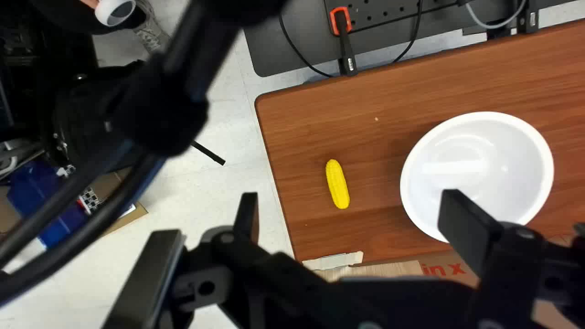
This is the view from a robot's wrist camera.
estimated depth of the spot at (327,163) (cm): 57.4
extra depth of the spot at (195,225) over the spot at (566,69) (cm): 107.8
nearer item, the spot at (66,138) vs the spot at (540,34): spot at (540,34)
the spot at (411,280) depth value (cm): 9.6
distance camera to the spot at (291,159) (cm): 59.2
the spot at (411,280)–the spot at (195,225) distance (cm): 158.1
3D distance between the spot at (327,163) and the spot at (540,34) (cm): 36.6
